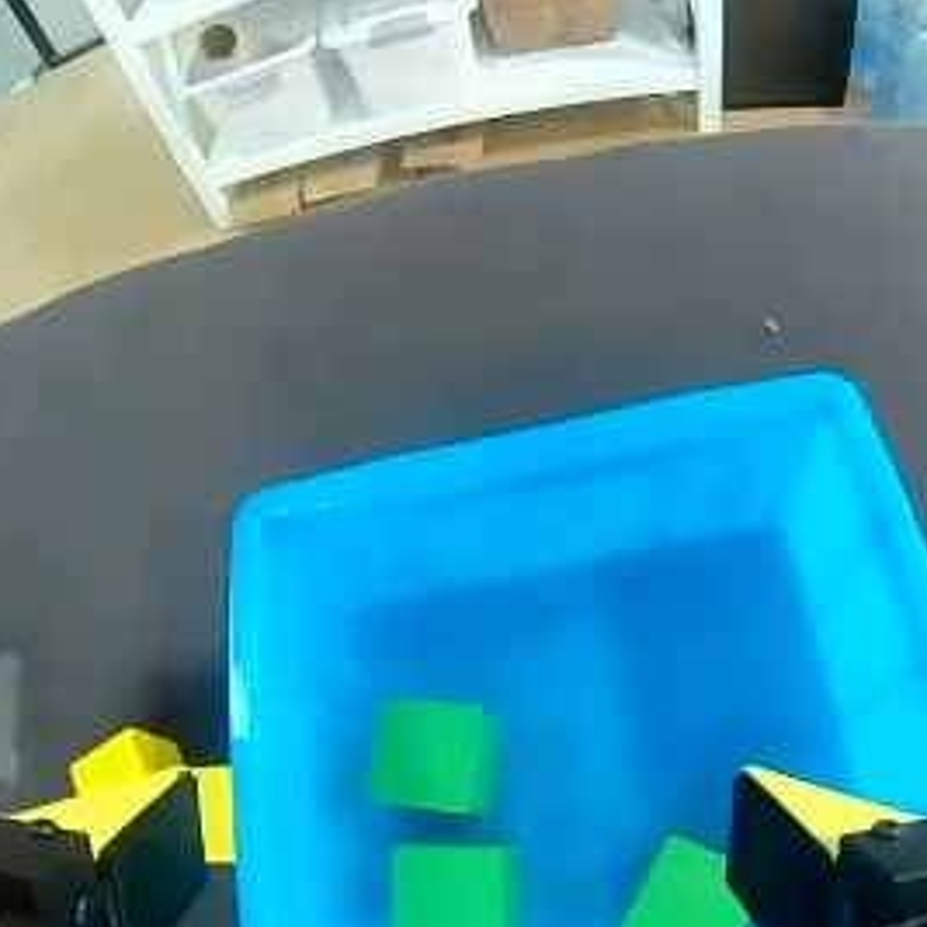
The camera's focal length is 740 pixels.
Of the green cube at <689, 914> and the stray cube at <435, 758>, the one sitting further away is the stray cube.
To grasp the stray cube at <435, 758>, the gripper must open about 3cm.
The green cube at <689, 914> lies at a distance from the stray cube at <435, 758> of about 8cm.
